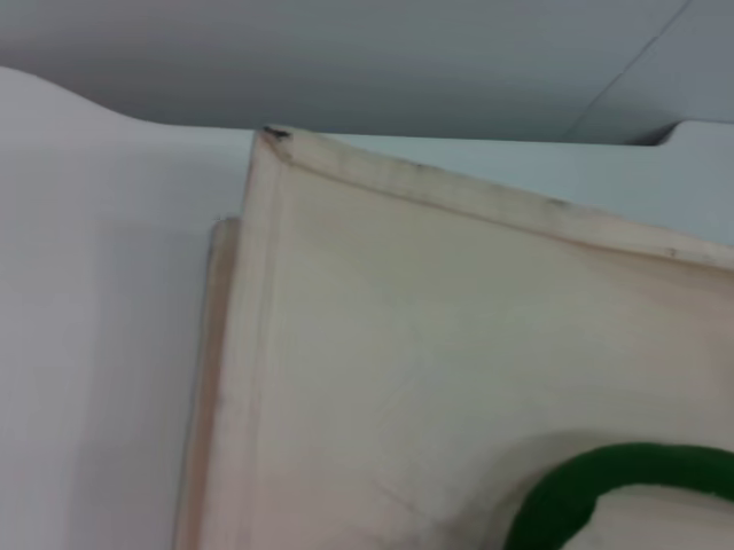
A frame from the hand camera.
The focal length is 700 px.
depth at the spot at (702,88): 40 centimetres
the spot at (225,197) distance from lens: 29 centimetres
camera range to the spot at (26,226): 25 centimetres
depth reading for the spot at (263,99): 32 centimetres
